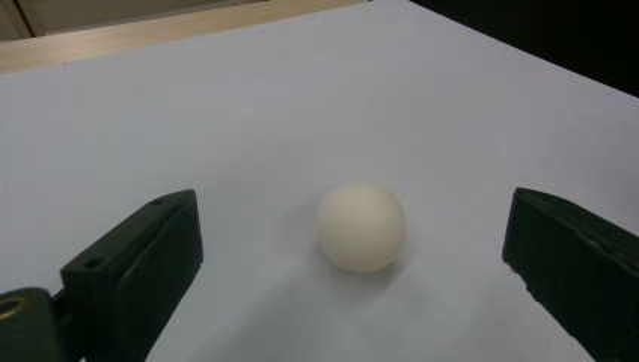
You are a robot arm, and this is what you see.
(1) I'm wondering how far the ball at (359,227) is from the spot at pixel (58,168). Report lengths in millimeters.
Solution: It comes to 162mm.
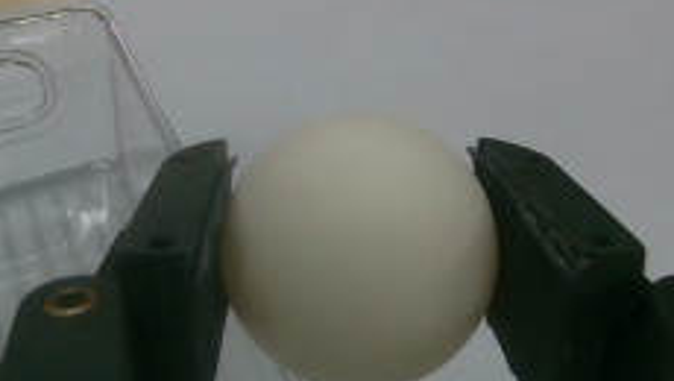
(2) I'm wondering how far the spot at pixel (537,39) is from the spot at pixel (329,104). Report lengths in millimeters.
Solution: It comes to 135mm.
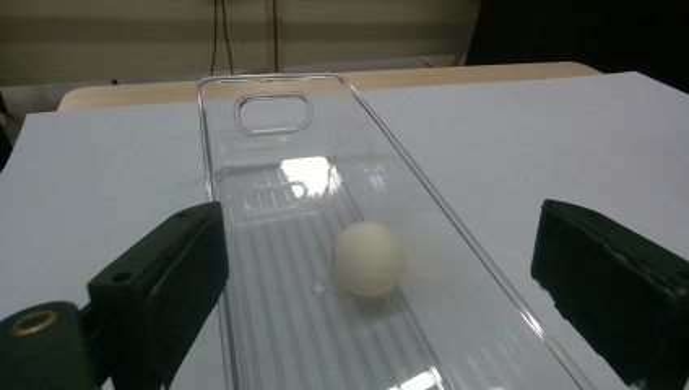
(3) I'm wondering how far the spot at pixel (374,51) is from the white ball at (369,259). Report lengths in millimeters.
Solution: It comes to 1577mm.
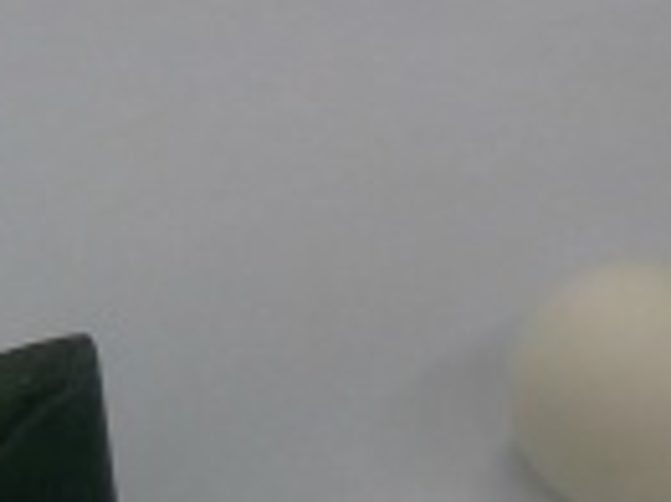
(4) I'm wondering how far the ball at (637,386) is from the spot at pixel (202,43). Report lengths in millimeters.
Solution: It comes to 169mm.
